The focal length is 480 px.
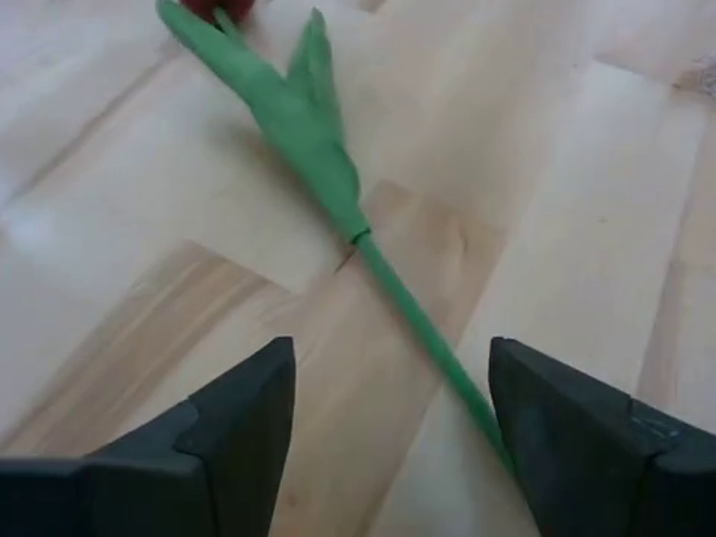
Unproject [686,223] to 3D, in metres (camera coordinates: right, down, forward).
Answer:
(0.101, -0.014, 0.149)

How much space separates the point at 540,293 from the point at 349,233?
0.184 ft

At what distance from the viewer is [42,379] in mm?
121

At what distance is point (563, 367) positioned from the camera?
0.291 feet

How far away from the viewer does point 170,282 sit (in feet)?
0.446

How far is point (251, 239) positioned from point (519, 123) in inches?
4.00

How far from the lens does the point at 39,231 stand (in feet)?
0.474

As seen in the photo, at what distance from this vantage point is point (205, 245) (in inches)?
5.62

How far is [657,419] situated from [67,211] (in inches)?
6.32

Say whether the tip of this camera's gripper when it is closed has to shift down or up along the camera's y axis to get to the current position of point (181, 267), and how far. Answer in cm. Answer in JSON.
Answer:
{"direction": "up", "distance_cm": 2.0}

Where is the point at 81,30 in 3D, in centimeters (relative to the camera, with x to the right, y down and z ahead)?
(-11.4, -9.8, 19.6)

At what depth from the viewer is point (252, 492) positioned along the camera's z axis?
0.075 m

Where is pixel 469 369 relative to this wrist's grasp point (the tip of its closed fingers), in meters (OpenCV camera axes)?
(0.020, 0.006, 0.014)

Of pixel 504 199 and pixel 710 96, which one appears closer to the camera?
pixel 504 199

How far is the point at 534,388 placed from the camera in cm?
8.5

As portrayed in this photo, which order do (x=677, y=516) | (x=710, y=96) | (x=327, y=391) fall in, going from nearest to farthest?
(x=677, y=516) < (x=327, y=391) < (x=710, y=96)

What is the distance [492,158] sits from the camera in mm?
162

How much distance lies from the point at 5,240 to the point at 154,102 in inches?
2.72

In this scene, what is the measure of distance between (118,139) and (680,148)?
0.631 ft

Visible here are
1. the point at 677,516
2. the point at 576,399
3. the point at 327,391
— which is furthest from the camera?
the point at 327,391

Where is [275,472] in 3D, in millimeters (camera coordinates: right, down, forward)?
(-15, 37, 88)

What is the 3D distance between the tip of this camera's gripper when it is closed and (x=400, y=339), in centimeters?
1.9

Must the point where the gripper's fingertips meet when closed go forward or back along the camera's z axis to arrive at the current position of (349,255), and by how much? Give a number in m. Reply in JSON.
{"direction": "forward", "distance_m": 0.032}

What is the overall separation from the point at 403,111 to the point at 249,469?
0.136m

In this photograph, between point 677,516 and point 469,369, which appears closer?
point 677,516

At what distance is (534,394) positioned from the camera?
85mm

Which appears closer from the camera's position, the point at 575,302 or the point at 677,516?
the point at 677,516
